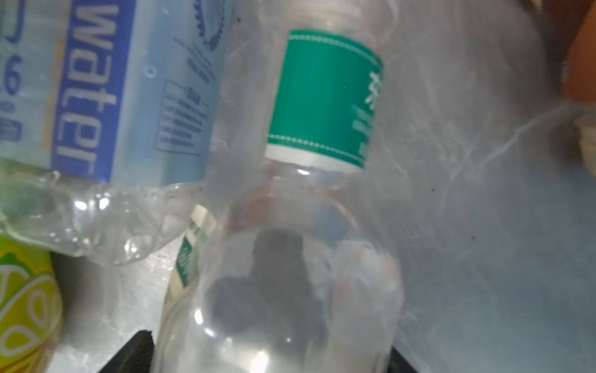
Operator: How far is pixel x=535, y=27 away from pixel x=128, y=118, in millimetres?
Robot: ~147 mm
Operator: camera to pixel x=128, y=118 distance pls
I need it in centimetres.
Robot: ~6.1 cm
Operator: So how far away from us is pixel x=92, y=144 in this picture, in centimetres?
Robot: ~5.9 cm
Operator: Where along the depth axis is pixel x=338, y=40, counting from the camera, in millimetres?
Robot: ~71 mm
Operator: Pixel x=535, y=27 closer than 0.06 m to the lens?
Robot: Nope
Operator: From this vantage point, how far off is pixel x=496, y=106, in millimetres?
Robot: ~120 mm
